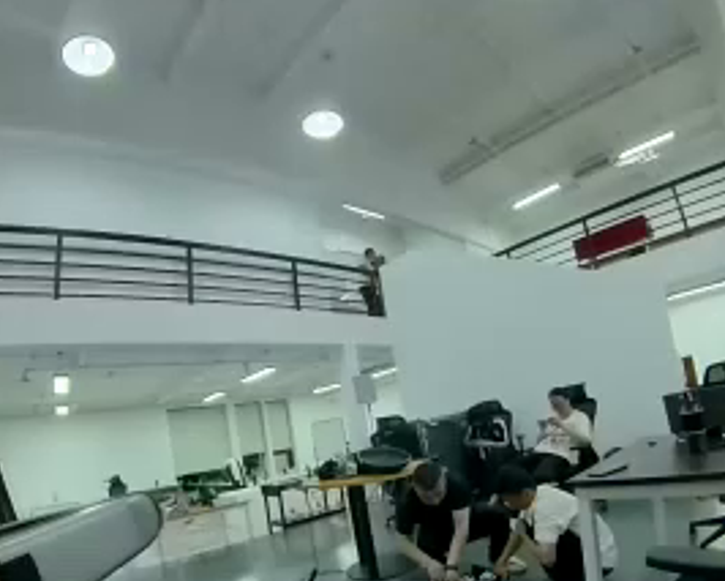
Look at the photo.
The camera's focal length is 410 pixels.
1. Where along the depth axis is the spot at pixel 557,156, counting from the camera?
Its depth is about 7.906 m.
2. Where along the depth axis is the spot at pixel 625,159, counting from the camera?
Its depth is about 7.302 m.
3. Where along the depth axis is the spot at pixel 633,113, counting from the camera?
Its depth is about 6.533 m.
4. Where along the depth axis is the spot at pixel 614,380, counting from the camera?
Its depth is about 3.777 m.
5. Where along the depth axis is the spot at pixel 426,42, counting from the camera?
Its depth is about 5.546 m.
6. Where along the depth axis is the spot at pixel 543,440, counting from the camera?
Its depth is about 3.164 m.
